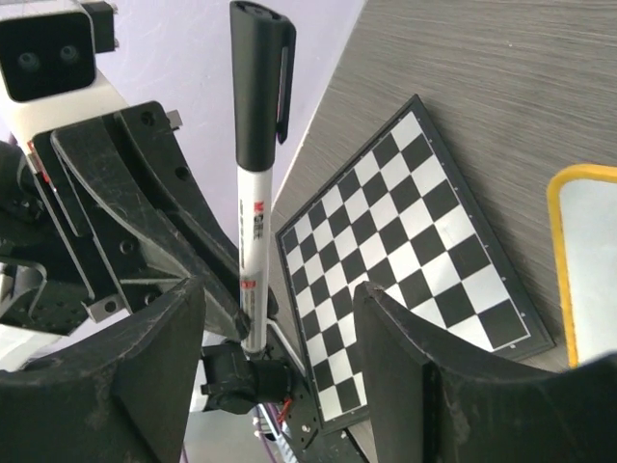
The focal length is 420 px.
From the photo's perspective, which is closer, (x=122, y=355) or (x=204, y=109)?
(x=122, y=355)

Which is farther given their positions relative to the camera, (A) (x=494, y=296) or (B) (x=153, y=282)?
(A) (x=494, y=296)

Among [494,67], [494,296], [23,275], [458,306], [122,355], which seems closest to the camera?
[122,355]

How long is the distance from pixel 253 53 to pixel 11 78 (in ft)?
0.484

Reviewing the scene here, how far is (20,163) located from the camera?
238mm

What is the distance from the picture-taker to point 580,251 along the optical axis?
0.233m

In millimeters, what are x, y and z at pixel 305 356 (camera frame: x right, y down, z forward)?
(-5, 175, 583)

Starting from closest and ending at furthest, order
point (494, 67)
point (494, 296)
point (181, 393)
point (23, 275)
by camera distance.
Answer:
point (181, 393) → point (23, 275) → point (494, 296) → point (494, 67)

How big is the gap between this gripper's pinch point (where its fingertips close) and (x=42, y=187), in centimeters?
12.9

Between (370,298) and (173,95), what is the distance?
2.002 ft

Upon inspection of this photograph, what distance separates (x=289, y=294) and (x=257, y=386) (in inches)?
5.59

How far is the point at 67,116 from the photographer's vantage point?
7.61 inches

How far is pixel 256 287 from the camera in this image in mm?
155

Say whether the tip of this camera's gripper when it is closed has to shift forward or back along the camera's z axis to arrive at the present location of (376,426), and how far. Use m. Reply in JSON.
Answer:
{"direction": "back", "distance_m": 0.036}

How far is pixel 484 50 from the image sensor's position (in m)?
0.468

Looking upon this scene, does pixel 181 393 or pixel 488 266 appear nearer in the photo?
pixel 181 393

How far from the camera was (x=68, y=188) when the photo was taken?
0.187 meters

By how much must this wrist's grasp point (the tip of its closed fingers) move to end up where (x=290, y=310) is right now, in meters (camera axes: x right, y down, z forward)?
(-0.018, 0.104, 0.506)

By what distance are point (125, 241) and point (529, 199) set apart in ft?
1.187

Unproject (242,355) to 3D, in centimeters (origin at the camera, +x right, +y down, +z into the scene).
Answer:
(-9.2, 17.1, 57.0)

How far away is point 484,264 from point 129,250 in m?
0.328

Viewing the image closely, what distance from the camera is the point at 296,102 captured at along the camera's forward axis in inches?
28.29

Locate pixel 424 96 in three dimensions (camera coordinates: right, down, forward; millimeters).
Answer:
(143, -166, 523)

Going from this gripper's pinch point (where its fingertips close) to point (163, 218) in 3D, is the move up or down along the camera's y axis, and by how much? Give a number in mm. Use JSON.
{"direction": "up", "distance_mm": 26}

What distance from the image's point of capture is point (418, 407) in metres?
0.077

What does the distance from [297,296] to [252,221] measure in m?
0.504

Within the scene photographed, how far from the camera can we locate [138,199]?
0.596ft
